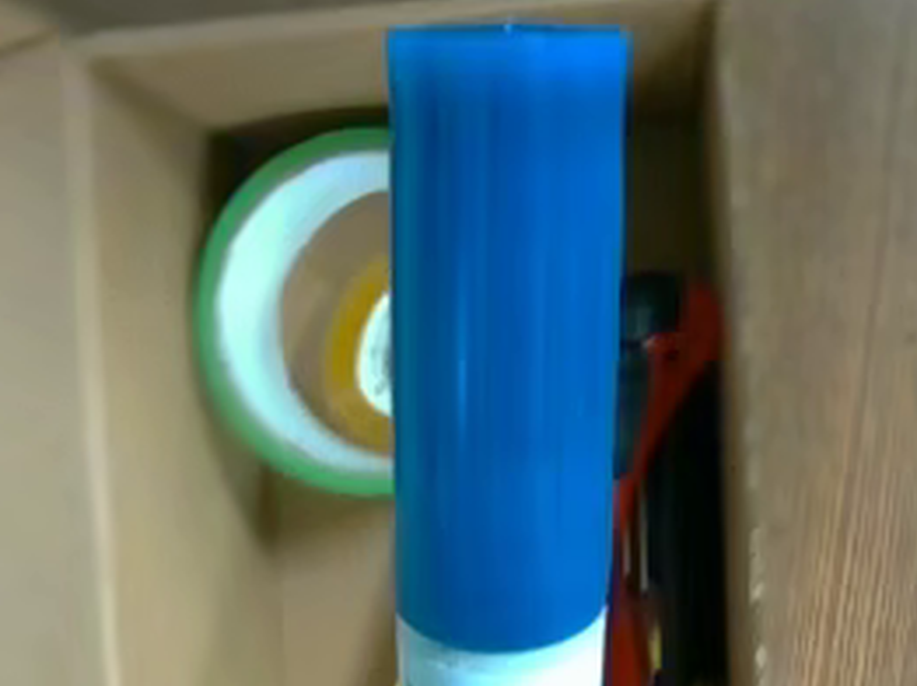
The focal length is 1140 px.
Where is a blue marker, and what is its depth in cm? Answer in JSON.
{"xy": [502, 92], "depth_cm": 6.7}
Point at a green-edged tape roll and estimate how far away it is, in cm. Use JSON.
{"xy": [323, 173], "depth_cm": 29.7}
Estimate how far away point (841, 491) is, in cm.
31.8
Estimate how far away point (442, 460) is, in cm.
7.3
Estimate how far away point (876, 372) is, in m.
0.315
